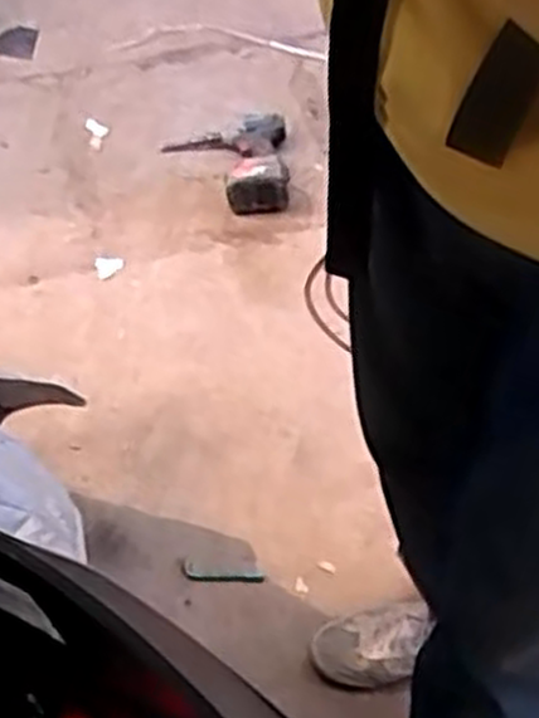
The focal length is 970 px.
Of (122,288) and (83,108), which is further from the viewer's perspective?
(83,108)

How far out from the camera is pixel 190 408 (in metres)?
1.486

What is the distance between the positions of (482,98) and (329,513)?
950mm

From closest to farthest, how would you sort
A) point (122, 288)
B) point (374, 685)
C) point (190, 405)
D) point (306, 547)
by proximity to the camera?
point (374, 685)
point (306, 547)
point (190, 405)
point (122, 288)

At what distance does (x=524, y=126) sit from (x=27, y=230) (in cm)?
142.2

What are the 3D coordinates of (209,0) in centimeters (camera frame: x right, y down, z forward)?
(-12.8, -78.2, 223.3)

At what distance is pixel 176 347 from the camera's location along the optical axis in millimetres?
1564

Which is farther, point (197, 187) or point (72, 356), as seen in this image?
point (197, 187)

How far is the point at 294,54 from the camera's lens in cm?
209.8

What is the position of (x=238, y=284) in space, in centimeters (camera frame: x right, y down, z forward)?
(-5.0, -12.1, 166.2)

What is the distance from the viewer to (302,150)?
1.903 m

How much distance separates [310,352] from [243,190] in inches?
15.16

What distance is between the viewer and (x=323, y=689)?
45.99 inches

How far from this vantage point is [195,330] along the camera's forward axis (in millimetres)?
1592

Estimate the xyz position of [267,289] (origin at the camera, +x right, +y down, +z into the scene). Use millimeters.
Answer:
(-1, -112, 1651)

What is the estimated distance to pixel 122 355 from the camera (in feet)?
5.094

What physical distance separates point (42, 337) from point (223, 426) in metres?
0.348

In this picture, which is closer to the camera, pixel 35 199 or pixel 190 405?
pixel 190 405

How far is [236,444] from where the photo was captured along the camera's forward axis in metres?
1.449

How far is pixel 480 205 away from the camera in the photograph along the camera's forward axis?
53.4 cm

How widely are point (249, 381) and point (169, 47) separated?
0.923 metres

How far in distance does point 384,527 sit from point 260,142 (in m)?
0.846

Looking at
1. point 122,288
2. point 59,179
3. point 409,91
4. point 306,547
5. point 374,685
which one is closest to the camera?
point 409,91
